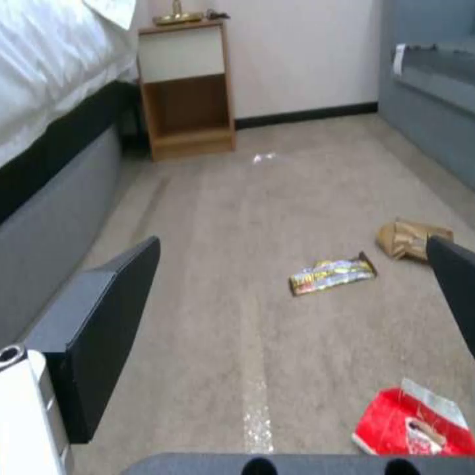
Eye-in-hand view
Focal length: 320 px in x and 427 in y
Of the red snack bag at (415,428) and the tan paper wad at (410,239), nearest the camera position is the red snack bag.
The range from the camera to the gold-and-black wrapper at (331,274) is 763 mm.
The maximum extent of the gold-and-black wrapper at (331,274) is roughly 205 mm.
